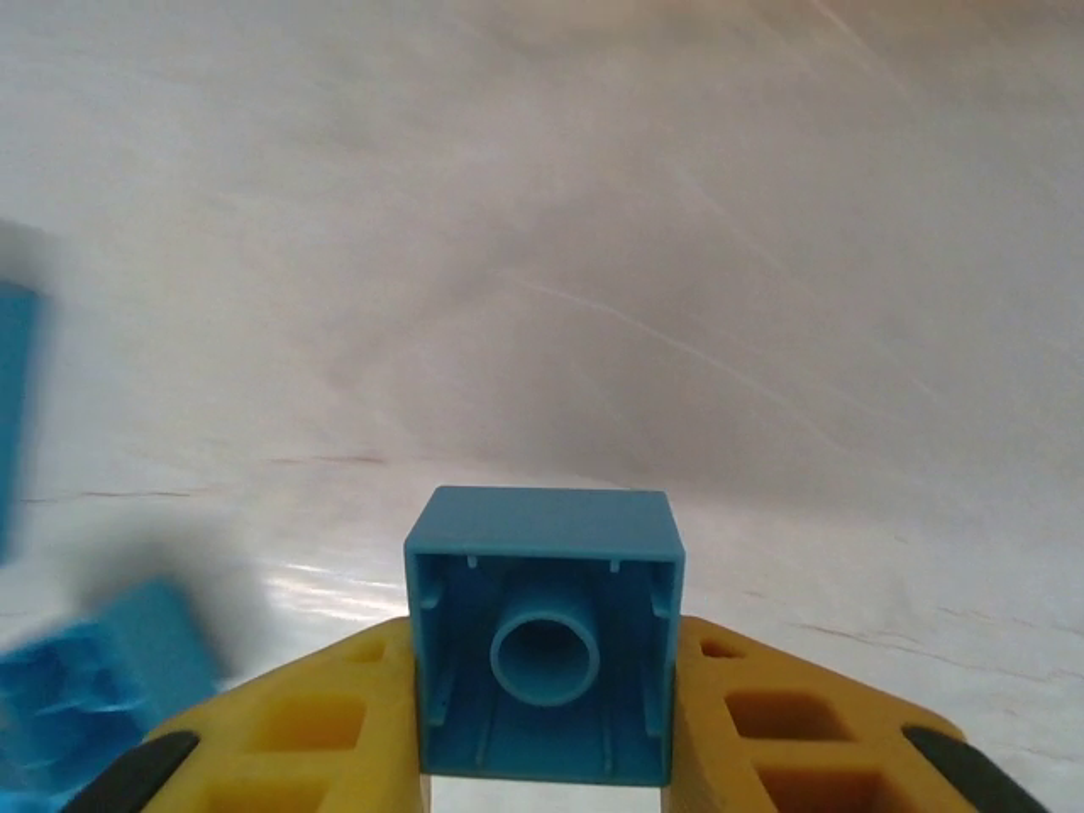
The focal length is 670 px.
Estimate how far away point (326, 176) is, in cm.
12.6
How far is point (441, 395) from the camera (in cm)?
13.1
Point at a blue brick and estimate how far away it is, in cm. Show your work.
Position in the image: (544, 588)
Edge pixels: (535, 779), (547, 490)
Apparent size = sqrt((547 - 535)^2 + (779 - 490)^2) = 289 px
Real size: about 3.8 cm
Depth = focal length * real size / apparent size = 670 * 3.8 / 289 = 8.8 cm
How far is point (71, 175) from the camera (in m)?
0.132
